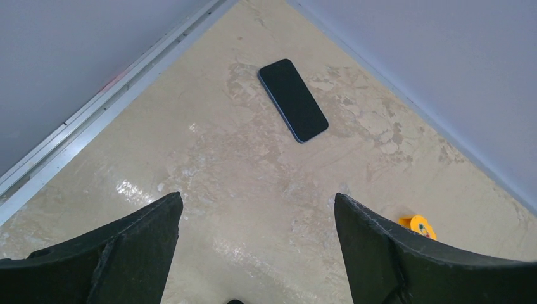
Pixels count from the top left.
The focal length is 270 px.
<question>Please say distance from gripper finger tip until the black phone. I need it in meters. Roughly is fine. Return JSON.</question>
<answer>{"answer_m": 0.36}</answer>
